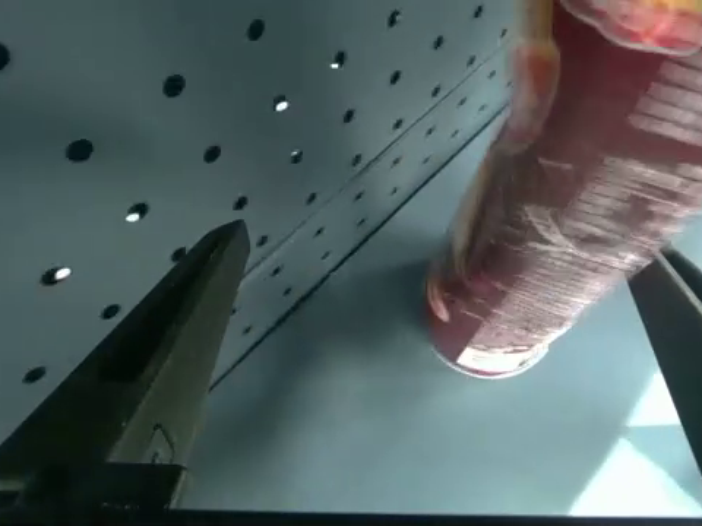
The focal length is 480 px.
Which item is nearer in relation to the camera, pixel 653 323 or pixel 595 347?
pixel 653 323

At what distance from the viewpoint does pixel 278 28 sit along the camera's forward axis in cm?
12.8

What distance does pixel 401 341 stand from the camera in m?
0.224

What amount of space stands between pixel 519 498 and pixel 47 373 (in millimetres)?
177

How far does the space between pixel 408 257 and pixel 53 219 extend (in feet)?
0.521

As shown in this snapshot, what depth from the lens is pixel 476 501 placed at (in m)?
0.193

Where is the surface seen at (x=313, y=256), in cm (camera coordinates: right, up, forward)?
(-1.6, 0.3, 21.8)

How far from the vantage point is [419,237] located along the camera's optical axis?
246mm

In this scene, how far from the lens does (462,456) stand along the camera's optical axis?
20.0cm

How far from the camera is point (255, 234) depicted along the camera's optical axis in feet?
0.572

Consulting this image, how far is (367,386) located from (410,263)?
6.4 cm

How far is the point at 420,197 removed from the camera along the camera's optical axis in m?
0.256

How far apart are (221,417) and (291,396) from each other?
1.23 inches

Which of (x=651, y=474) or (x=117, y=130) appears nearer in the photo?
(x=117, y=130)

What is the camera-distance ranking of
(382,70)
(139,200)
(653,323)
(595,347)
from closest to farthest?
(653,323) < (139,200) < (382,70) < (595,347)

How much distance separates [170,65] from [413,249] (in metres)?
0.154

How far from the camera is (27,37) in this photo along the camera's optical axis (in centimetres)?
9.1

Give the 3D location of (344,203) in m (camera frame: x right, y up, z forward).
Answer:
(-0.002, 0.026, 0.208)

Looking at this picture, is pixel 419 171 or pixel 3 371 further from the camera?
pixel 419 171

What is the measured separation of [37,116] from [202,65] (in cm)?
3.7

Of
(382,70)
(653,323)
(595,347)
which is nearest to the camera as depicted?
(653,323)

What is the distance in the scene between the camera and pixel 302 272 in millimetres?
219

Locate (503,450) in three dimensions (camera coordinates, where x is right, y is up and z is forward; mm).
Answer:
(66, -81, 200)
